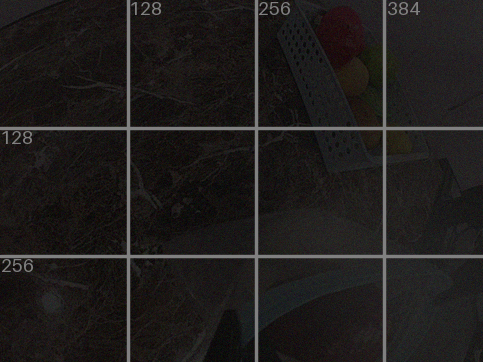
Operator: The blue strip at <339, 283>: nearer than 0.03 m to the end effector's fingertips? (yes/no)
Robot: No.
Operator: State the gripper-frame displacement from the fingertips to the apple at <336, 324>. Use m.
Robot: 0.051 m right / 0.028 m down / 0.013 m forward.
